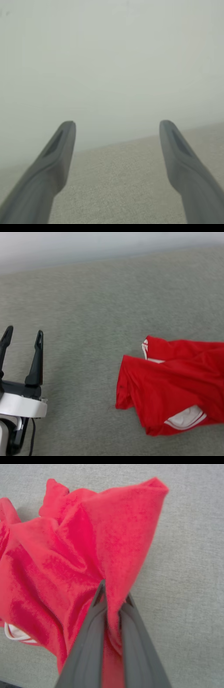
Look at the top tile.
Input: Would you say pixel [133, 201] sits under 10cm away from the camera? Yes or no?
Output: No
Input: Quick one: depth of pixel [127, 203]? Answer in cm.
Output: 27.0cm
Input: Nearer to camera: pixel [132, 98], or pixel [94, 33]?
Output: Pixel [94, 33]
